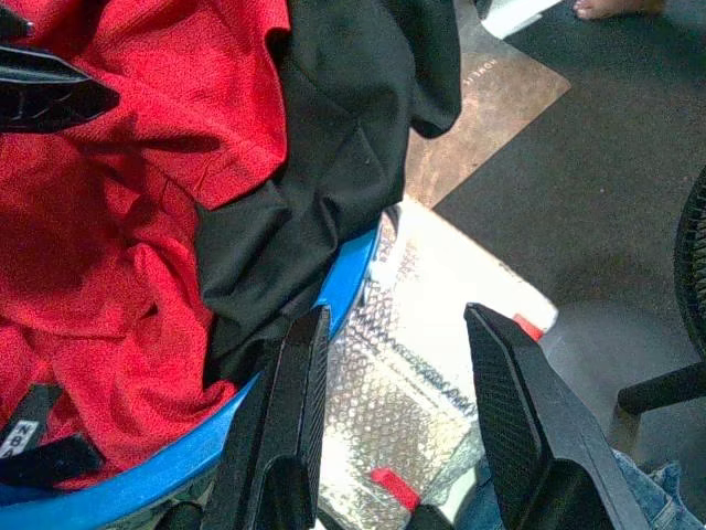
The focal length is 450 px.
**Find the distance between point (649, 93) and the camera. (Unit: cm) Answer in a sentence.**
From where the picture was taken, point (649, 93) is about 92.3 centimetres away.

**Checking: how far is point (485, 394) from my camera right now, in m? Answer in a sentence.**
Point (485, 394) is at a depth of 0.096 metres.

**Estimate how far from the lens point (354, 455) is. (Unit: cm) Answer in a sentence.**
In this image, the depth of point (354, 455) is roughly 45.0 centimetres.

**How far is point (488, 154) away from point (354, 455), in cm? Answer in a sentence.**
The actual distance between point (488, 154) and point (354, 455) is close to 62.2 centimetres.

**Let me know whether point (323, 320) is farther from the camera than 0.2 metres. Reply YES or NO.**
NO

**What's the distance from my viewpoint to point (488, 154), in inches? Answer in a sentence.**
The estimated depth of point (488, 154) from the camera is 33.5 inches.

